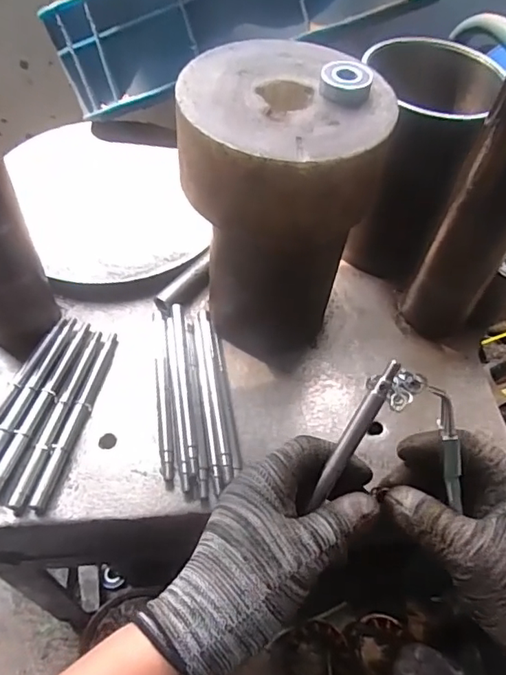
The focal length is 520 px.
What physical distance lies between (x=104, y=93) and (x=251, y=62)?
0.30 meters

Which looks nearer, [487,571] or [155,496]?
[487,571]

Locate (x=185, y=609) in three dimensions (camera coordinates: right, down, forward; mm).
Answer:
(-36, 143, 276)

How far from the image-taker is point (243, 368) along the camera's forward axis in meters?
0.47

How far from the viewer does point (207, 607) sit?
10.82 inches

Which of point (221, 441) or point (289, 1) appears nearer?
point (221, 441)

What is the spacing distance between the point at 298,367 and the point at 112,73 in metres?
0.39

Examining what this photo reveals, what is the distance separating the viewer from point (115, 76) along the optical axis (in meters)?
0.59

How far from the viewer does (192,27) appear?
560mm

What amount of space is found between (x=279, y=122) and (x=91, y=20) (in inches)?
14.24

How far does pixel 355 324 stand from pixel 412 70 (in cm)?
24.7

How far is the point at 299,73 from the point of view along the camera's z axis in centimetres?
36.6

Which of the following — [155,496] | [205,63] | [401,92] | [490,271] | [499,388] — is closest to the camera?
[205,63]

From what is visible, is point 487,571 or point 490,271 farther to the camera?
point 490,271

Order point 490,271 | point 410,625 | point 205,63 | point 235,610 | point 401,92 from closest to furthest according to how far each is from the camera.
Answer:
1. point 235,610
2. point 205,63
3. point 490,271
4. point 401,92
5. point 410,625

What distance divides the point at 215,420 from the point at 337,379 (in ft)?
0.40

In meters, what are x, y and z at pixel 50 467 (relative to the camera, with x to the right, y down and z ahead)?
(-0.155, 0.100, 0.402)

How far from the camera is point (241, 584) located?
27.7cm

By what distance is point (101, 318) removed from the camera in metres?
0.49

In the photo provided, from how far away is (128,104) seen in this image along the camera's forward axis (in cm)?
60.8

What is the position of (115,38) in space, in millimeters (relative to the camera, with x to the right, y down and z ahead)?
(-148, -322, 565)

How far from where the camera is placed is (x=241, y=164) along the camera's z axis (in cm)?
31.5

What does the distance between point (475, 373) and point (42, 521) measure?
1.296 ft
